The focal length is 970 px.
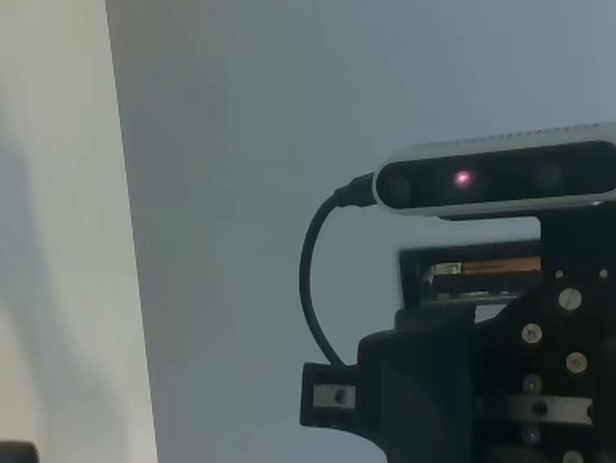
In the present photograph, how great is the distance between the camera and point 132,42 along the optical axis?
1001 millimetres

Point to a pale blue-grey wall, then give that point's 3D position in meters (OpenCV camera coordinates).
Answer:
(252, 250), at (-0.057, 0.020, 0.983)

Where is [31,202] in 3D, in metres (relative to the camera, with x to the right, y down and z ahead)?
(-0.173, -0.018, 0.598)

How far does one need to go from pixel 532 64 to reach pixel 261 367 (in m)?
0.392

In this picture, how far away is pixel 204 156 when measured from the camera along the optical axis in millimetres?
988

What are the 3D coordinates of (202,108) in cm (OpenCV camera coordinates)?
(-10.7, -12.6, 98.5)

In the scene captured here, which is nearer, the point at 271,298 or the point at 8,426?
the point at 8,426

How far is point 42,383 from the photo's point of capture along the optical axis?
23.22 inches

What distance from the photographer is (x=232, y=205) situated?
3.229 ft

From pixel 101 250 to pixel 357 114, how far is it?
34.0 cm

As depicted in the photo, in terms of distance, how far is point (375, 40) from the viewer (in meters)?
0.932

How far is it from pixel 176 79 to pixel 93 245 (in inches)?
13.72

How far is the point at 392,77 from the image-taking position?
3.056ft

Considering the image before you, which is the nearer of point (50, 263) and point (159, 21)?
point (50, 263)

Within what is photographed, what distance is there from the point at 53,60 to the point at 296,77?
35.0 cm

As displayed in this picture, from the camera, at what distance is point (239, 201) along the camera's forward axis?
0.982m

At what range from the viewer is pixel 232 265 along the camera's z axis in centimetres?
99.0
